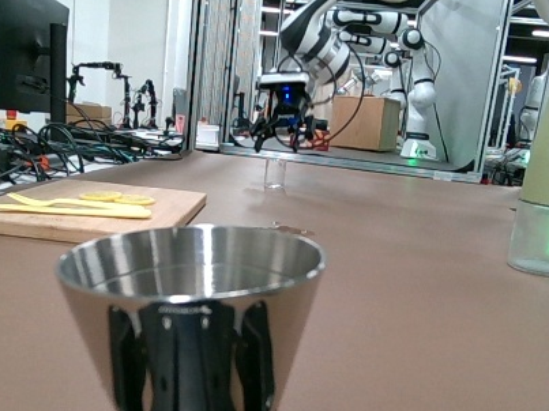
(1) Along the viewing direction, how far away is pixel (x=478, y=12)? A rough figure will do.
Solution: 2.83 m.
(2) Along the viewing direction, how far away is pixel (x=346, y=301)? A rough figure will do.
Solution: 0.46 m.
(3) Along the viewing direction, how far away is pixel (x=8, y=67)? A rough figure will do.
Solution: 1.23 m.
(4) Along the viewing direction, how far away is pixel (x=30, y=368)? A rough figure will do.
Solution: 0.28 m.
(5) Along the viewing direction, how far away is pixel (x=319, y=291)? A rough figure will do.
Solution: 0.48 m.
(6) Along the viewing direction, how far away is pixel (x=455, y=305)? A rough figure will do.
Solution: 0.48 m.
